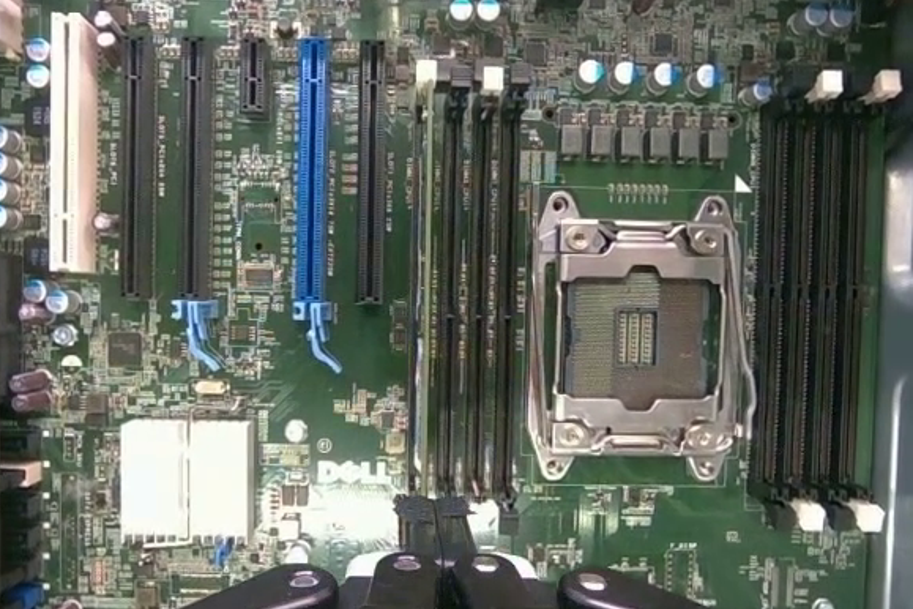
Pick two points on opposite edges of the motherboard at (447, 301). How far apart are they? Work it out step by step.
True span ≈ 30.1 cm
Opposite edges: (26, 301), (875, 301)
Span in pixels = 875 - 26 = 849 px
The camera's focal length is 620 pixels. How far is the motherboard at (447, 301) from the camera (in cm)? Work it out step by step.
Distance from the camera = focal length * true span / span in pixels = 620 * 30.1 / 849 = 22.0 cm
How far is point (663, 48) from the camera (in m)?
0.22
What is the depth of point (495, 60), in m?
0.22
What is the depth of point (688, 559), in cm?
22.5
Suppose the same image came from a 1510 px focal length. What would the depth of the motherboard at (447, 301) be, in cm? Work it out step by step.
Distance from the camera = focal length * true span / span in pixels = 1510 * 30.1 / 849 = 53.5 cm
